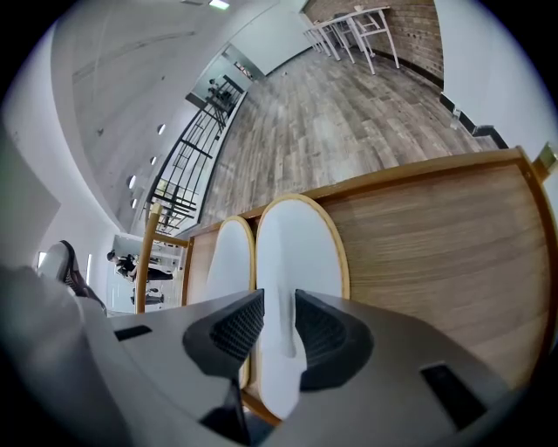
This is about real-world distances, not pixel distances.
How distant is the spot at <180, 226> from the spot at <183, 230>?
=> 0.27 meters
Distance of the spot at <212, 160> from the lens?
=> 2.77 meters
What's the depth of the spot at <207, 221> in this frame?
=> 2.07 meters
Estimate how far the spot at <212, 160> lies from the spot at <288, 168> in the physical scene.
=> 2.54 meters
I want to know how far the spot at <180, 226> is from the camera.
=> 2.90 meters
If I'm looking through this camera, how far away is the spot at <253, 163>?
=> 1.61 meters
